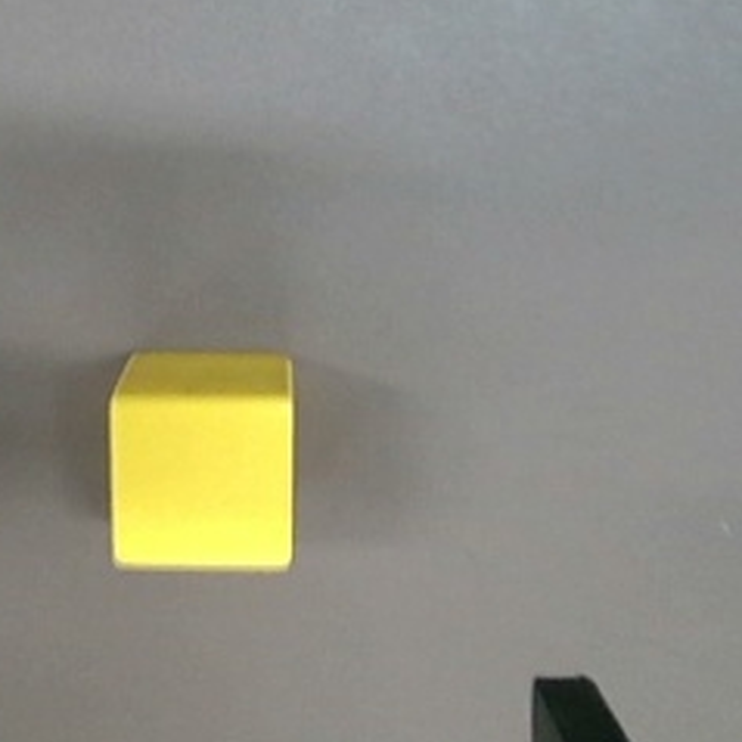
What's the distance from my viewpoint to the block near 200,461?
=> approximately 31cm
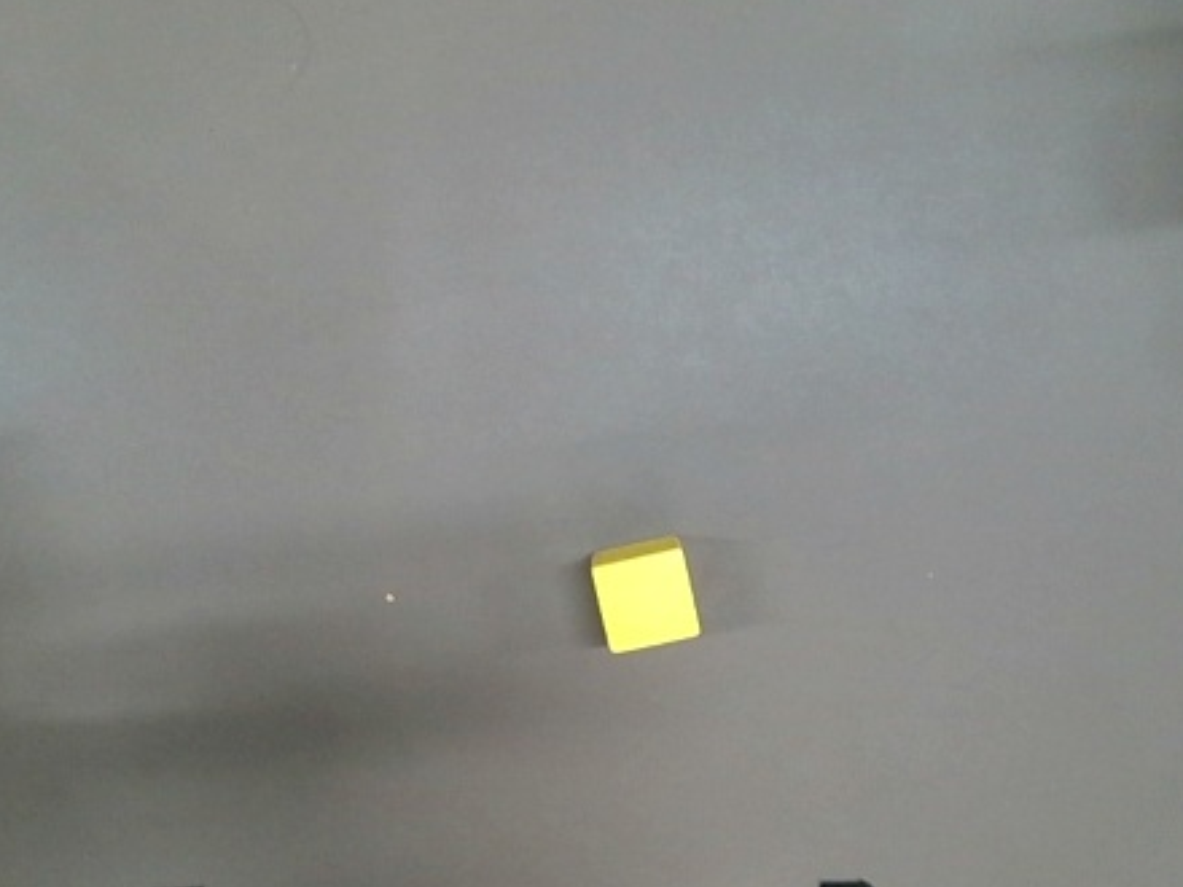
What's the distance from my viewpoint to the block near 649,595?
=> approximately 55cm
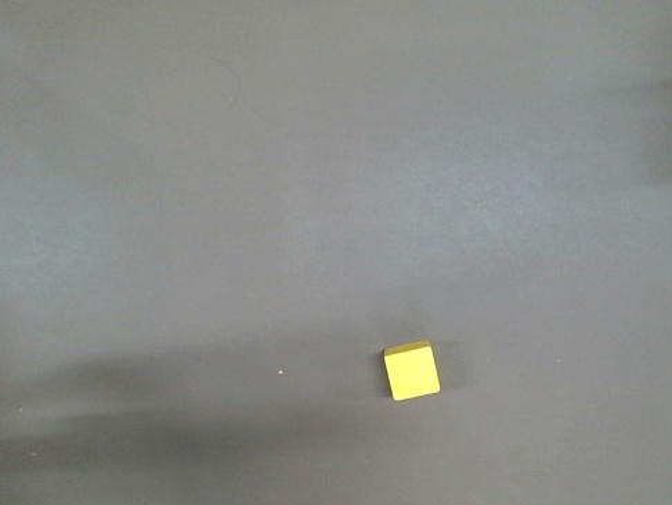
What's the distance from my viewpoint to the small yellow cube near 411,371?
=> approximately 55cm
